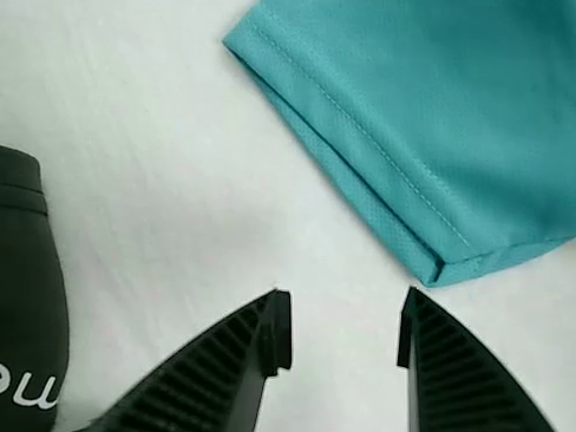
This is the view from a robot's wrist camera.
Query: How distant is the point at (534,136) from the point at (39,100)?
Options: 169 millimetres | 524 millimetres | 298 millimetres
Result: 169 millimetres
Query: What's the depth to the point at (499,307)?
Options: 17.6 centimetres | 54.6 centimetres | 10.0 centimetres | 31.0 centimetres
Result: 17.6 centimetres
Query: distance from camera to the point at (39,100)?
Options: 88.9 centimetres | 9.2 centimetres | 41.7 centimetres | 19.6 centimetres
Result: 19.6 centimetres
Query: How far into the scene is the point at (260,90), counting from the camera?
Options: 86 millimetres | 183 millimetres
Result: 183 millimetres
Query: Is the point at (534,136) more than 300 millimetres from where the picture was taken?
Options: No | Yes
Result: No
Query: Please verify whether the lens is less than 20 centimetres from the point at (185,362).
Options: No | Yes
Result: Yes
